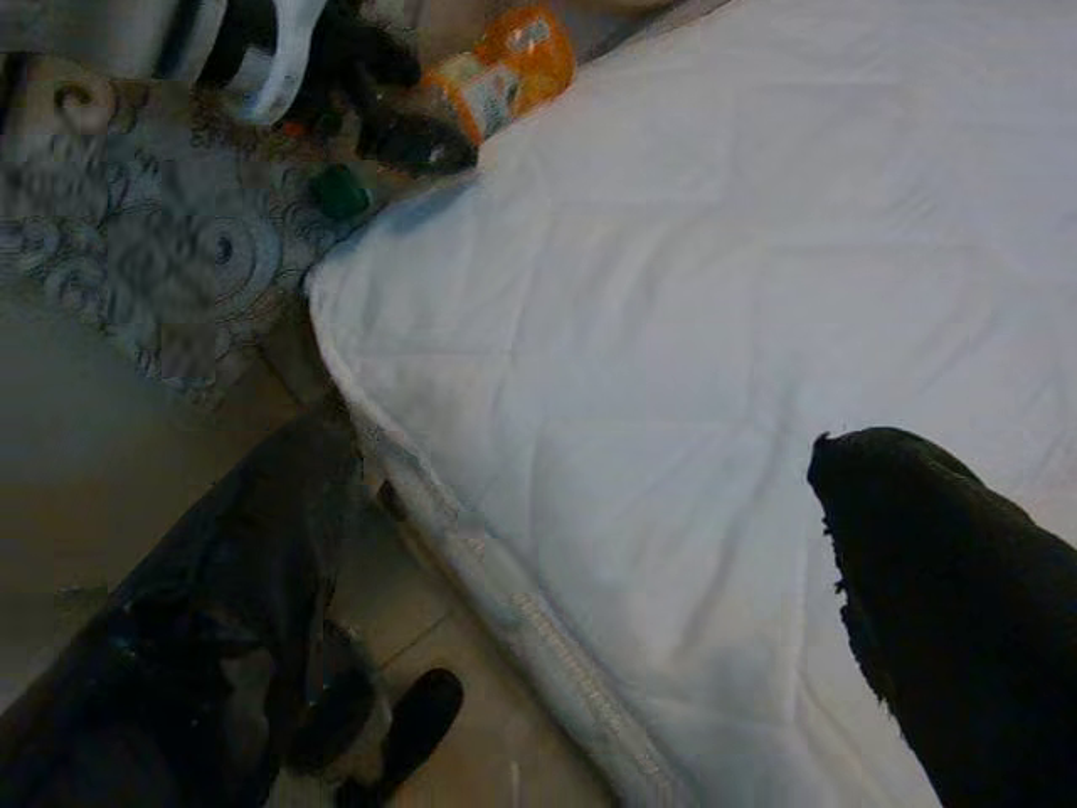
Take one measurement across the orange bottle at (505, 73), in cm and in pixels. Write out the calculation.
Actual size ≈ 4.6 cm
Opposite edges: (480, 41), (532, 106)
Size in the image = √((532 − 480)² + (106 − 41)²) = 83 px
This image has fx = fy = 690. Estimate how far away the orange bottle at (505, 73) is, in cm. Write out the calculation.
Depth = focal length × actual size / size in the image = 690 × 4.6 / 83 = 38.2 cm
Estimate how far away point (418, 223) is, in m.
0.370
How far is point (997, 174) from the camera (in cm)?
31.6
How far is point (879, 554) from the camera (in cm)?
8.4
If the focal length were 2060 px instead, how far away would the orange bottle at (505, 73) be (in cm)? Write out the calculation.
Depth = focal length × actual size / size in the image = 2060 × 4.6 / 83 = 114.2 cm
